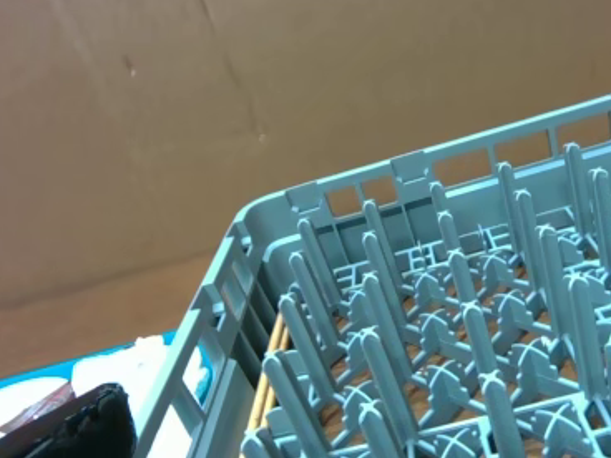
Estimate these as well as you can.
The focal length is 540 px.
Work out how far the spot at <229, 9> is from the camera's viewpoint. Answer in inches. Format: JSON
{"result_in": 21.9}
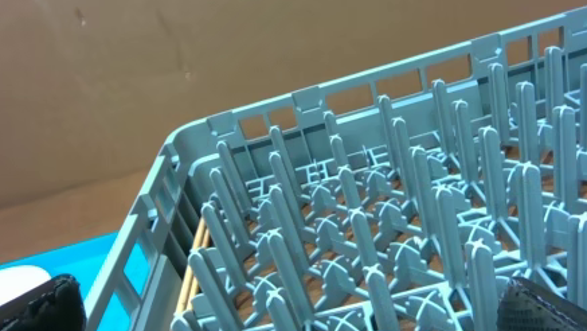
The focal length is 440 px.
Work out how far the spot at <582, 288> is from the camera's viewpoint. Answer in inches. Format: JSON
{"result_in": 9.2}
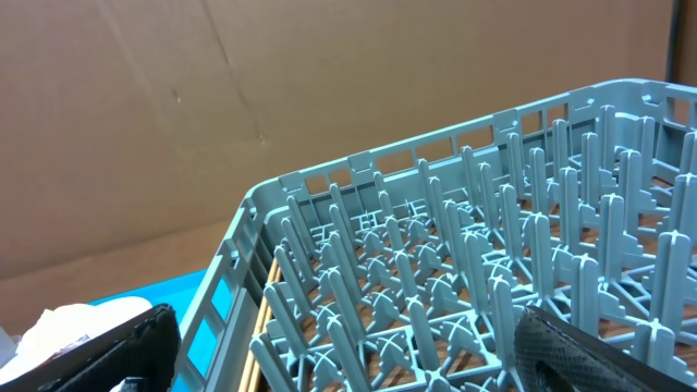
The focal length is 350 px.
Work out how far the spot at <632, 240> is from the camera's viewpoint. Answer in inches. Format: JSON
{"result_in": 11.9}
